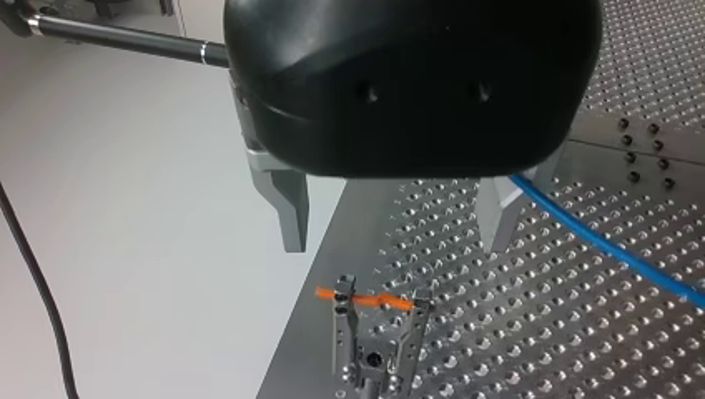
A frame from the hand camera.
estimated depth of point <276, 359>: 12.9 inches.
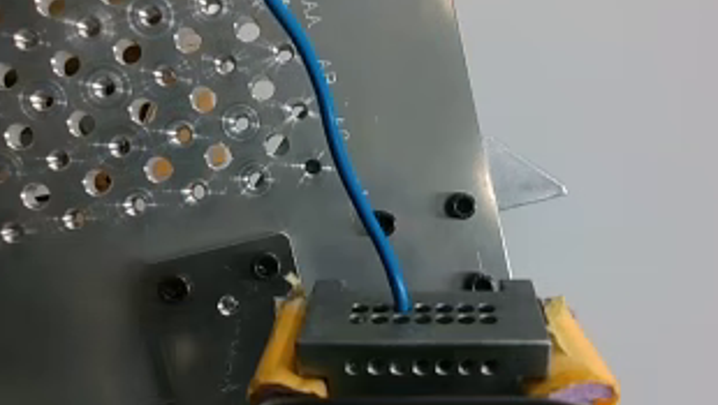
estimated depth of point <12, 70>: 9.4 inches.
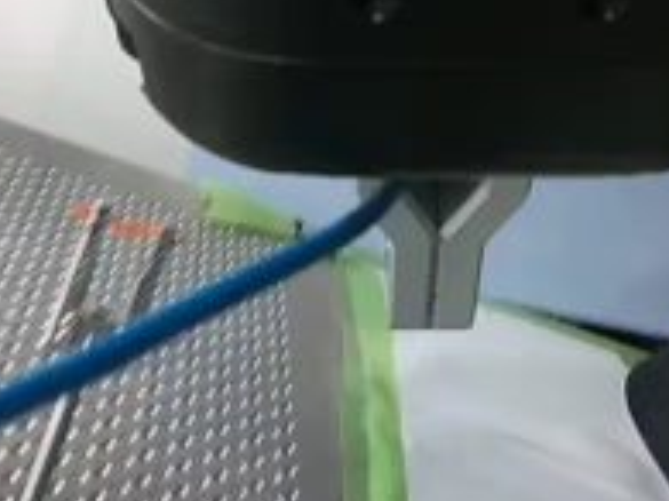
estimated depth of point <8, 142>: 31.2 inches.
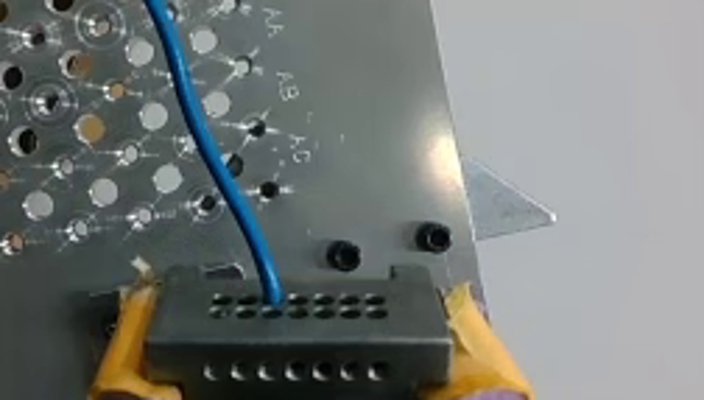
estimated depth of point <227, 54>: 10.2 inches.
